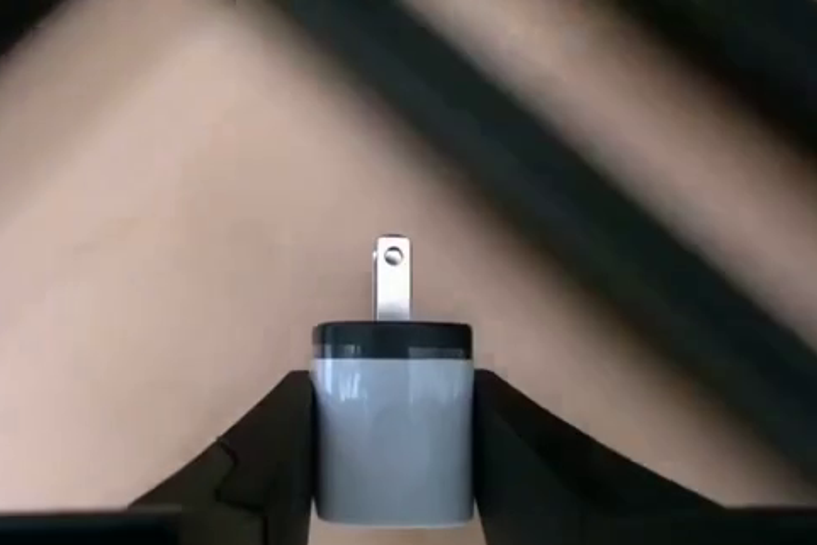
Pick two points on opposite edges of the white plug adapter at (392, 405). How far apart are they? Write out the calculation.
True size ~ 5.1 cm
Edge pixels: (391, 525), (394, 234)
Size in the image = sqrt((394 - 391)**2 + (525 - 234)**2) = 291 px
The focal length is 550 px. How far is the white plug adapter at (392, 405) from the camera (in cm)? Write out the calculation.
Distance = focal length * true size / size in the image = 550 * 5.1 / 291 = 9.6 cm
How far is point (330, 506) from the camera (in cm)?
9.0
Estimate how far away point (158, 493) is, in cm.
6.2
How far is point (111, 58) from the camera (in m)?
0.135
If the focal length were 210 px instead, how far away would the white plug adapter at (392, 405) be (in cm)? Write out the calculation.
Distance = focal length * true size / size in the image = 210 * 5.1 / 291 = 3.7 cm
